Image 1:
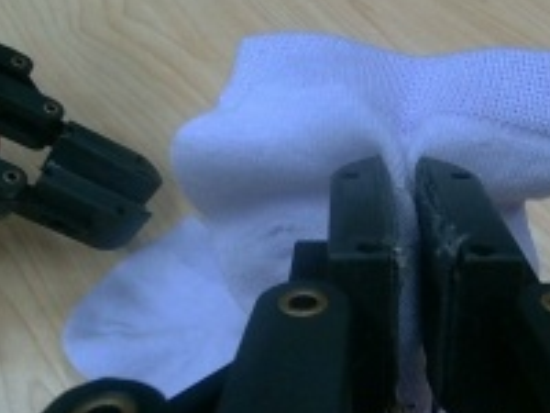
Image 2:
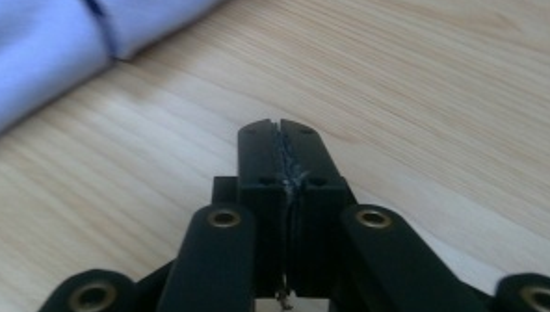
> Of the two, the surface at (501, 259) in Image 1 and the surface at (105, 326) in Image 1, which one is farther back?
The surface at (105, 326) in Image 1 is the more distant one.
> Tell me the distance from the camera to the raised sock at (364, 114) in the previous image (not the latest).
That's 10.5 centimeters.
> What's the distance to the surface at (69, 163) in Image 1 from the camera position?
That's 22.7 centimeters.
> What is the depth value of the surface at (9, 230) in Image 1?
That's 27.1 centimeters.
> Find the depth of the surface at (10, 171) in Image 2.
13.3 centimeters or so.
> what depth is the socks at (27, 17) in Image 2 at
That's 13.8 centimeters.
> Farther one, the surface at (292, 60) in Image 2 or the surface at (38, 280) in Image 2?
The surface at (292, 60) in Image 2 is deeper.
